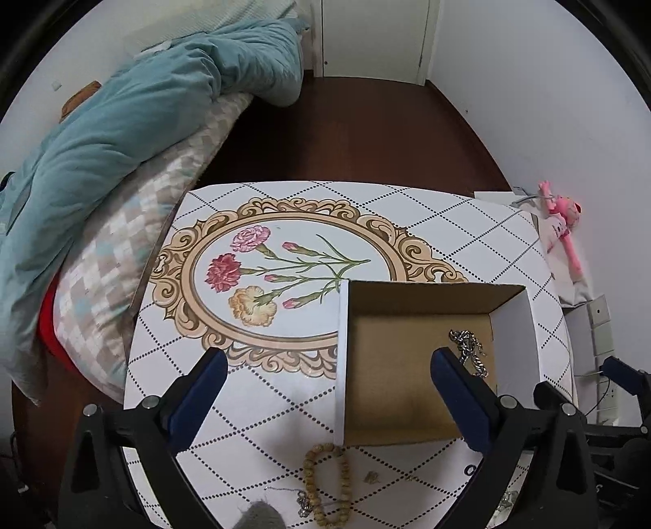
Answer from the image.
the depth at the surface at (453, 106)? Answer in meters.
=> I'd say 1.221 m.
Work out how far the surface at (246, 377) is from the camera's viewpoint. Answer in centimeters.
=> It's about 21.4 cm away.
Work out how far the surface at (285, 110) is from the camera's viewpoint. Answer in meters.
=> 1.238 m, roughly.
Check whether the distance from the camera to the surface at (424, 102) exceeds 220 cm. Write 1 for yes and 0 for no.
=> 0
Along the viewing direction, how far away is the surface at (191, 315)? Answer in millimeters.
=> The camera is 241 mm from the surface at (191, 315).
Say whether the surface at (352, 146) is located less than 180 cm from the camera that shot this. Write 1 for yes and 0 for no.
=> 1
